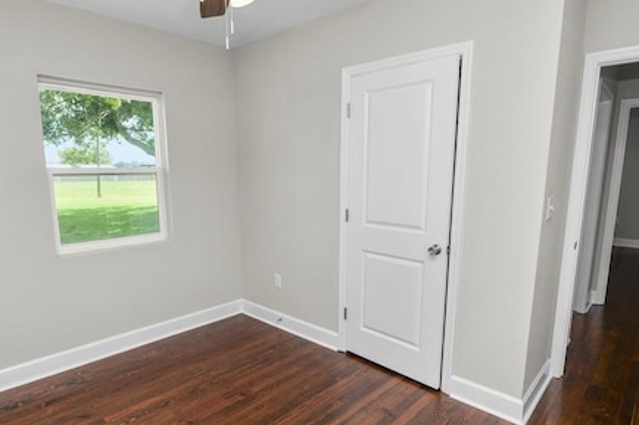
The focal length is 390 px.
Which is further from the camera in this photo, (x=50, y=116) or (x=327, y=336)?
(x=327, y=336)

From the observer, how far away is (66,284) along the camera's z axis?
105 inches

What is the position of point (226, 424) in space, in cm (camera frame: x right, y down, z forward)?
(-53, 120, 213)

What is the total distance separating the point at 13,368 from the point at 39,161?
138cm

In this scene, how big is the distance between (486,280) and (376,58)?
157 centimetres

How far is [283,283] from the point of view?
11.4 ft

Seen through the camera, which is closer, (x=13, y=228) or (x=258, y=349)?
(x=13, y=228)

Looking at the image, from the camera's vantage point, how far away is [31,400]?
2.29 m

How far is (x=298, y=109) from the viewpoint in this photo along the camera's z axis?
3.17 meters

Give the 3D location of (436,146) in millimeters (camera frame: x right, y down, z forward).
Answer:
(695, -391, 2434)

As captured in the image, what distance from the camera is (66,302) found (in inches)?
105

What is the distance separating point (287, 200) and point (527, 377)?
2.09 meters

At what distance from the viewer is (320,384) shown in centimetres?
257

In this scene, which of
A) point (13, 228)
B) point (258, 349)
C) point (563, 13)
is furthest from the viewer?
point (258, 349)

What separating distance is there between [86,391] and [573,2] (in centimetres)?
360

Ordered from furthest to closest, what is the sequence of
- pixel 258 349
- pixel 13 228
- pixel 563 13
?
1. pixel 258 349
2. pixel 13 228
3. pixel 563 13

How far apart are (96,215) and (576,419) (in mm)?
3393

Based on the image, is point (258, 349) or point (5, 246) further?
point (258, 349)

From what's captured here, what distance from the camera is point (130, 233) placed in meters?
3.06

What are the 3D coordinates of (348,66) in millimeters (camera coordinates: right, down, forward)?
(189, -1006, 2810)

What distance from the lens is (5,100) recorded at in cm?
234

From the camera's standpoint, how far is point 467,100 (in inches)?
90.8

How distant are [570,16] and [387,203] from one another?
1.36 m
